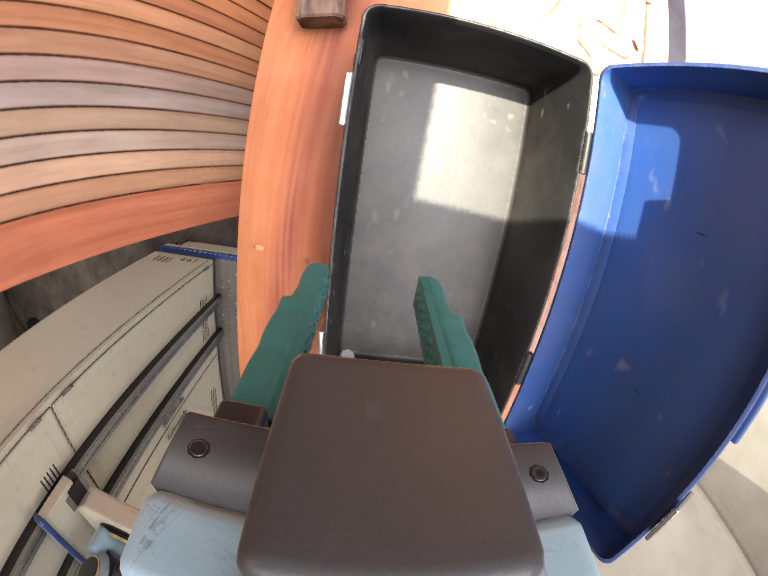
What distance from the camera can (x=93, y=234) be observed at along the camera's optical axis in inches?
17.68

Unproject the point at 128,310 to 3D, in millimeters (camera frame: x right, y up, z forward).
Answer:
(-610, -54, 628)

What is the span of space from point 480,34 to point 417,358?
0.40m

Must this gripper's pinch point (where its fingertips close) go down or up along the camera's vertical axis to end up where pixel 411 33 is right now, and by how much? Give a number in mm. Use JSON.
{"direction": "up", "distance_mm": 231}

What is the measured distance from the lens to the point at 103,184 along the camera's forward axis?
0.45 meters

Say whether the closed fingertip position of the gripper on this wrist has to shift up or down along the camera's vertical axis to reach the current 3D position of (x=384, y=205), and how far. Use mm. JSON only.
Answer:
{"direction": "up", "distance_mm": 94}

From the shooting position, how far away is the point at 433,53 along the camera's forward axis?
11.08 inches

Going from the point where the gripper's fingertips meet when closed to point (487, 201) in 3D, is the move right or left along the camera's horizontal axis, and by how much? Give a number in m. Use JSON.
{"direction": "right", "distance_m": 0.130}

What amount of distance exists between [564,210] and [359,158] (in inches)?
8.74

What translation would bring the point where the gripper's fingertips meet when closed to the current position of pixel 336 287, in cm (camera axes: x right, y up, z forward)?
(-4.1, -0.1, 15.5)

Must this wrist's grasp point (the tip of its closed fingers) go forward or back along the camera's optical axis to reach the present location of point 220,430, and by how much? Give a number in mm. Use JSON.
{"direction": "back", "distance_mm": 113}

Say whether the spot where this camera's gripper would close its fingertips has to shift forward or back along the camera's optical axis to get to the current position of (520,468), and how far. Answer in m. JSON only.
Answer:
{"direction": "back", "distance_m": 0.112}

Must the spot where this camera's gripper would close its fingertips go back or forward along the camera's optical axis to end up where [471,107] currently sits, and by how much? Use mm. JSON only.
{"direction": "forward", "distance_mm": 163}

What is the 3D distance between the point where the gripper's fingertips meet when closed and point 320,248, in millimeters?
243

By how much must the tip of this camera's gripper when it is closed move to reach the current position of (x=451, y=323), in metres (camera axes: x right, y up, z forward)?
(0.032, -0.015, -0.042)

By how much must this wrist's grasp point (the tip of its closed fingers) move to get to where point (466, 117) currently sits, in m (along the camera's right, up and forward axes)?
(0.100, 0.193, 0.168)

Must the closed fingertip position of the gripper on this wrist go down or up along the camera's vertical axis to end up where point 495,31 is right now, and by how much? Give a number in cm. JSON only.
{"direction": "up", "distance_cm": 20.9}

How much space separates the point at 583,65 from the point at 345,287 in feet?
1.19

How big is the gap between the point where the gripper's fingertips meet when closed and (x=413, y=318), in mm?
269

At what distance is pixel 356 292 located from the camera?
415mm
